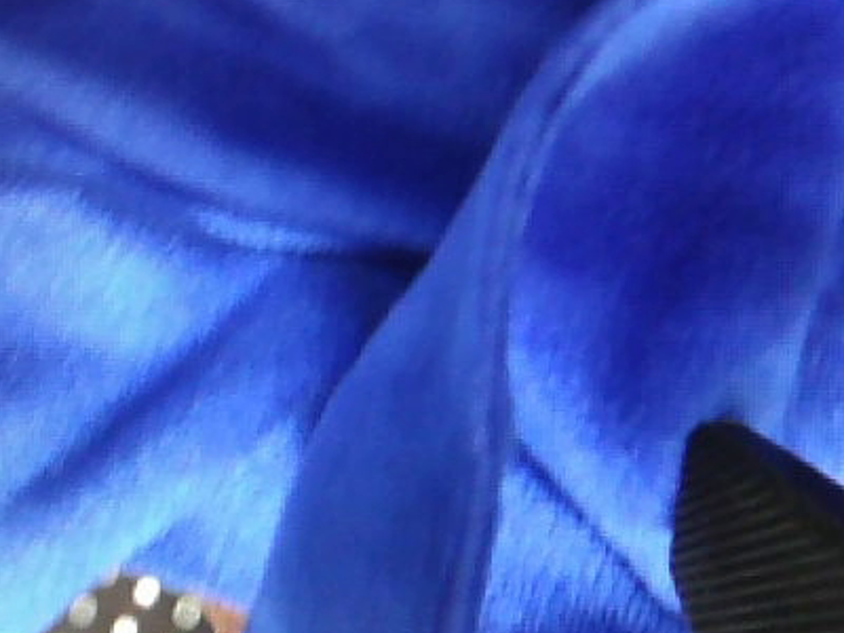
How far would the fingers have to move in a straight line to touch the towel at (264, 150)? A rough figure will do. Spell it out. five centimetres
